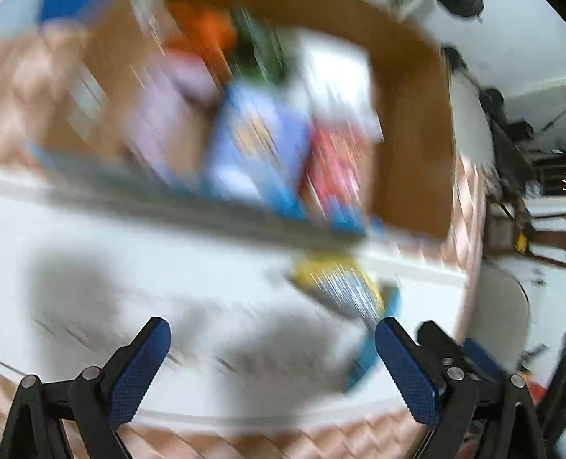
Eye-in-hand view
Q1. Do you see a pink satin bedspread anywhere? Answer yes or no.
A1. No.

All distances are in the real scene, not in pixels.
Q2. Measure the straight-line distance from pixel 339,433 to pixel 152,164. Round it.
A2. 17 inches.

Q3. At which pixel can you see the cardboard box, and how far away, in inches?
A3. 408,128, 10 inches

